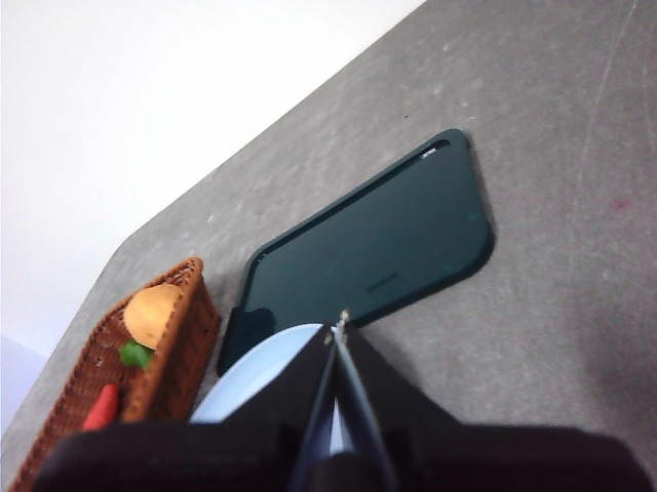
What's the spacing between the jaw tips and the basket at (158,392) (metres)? Approx. 0.303 metres.
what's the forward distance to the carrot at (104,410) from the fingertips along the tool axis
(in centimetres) Approx. 25.9 centimetres.
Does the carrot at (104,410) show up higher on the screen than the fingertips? No.
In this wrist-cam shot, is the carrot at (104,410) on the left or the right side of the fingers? Left.
